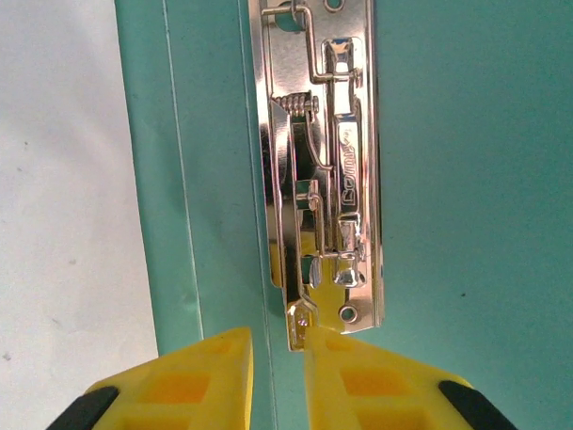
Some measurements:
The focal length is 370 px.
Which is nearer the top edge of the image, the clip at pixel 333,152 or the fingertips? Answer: The clip at pixel 333,152.
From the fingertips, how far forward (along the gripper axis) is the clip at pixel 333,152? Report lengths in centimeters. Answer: Approx. 2.4 centimeters.
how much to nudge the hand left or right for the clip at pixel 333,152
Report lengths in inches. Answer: Right by 0.6 inches.
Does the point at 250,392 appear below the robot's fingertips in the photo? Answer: Yes.
